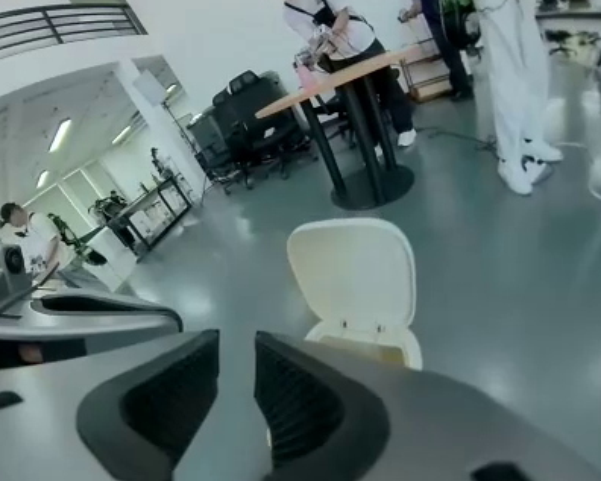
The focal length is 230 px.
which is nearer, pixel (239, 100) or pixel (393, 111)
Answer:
pixel (393, 111)
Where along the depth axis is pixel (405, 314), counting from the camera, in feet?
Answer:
approximately 1.2 ft
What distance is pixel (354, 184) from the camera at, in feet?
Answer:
approximately 5.3 ft
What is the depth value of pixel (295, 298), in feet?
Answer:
approximately 3.5 ft
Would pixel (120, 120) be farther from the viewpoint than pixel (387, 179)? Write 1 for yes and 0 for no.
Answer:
1
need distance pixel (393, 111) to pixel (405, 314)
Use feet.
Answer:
approximately 5.8 ft
